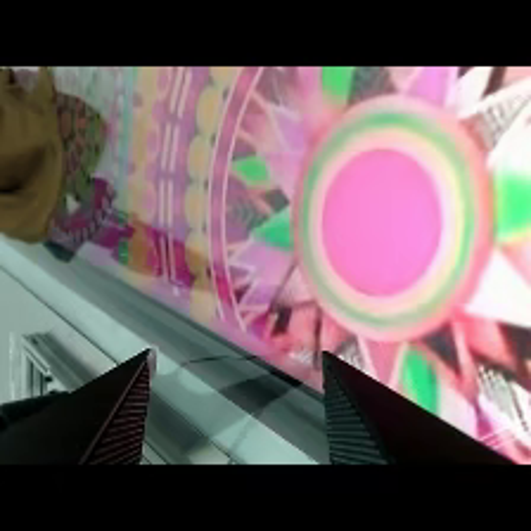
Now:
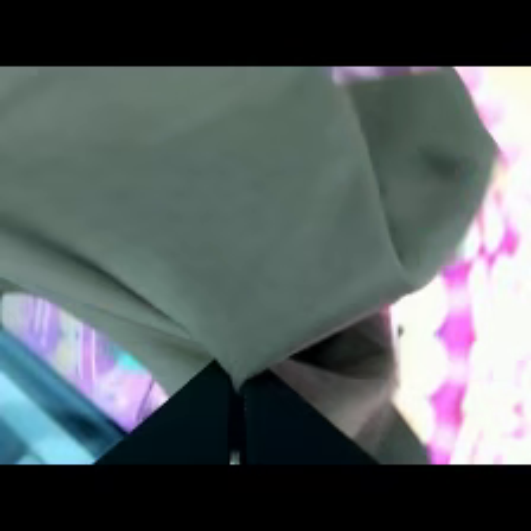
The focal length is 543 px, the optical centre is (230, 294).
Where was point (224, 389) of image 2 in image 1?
on the gripper
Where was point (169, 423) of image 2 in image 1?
on the gripper
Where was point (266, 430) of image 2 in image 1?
on the gripper
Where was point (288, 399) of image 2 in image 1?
on the gripper
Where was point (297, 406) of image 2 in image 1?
on the gripper
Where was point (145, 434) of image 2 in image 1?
on the gripper
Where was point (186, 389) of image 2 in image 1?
on the gripper
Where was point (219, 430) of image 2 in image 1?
on the gripper
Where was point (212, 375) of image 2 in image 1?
on the gripper
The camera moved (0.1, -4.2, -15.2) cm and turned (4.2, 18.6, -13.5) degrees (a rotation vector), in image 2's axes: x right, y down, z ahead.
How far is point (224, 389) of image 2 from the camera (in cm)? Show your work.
In image 1: it moves with the camera, so can't triangulate
Depth ≈ 16.2 cm
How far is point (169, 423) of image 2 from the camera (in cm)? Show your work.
In image 1: it moves with the camera, so can't triangulate
Depth ≈ 13.8 cm
